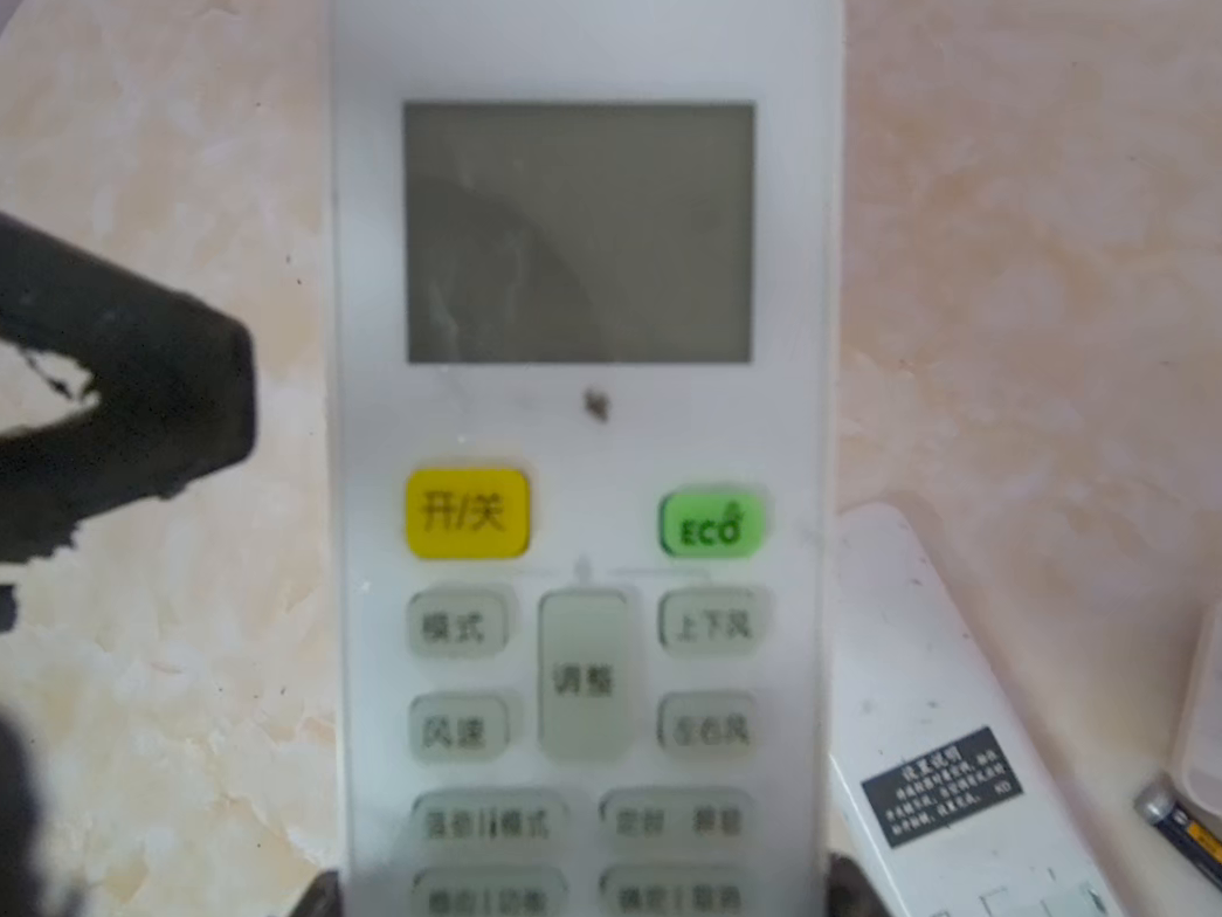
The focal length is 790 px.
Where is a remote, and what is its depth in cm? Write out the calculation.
Pixel: (582, 87)
Edges: (333, 546), (829, 546)
Size in the image = 829 - 333 = 496 px
True size ≈ 5.2 cm
Depth = focal length × true size / size in the image = 790 × 5.2 / 496 = 8.3 cm
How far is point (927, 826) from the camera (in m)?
0.210
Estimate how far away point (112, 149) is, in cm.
38.2
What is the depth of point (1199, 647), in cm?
21.7
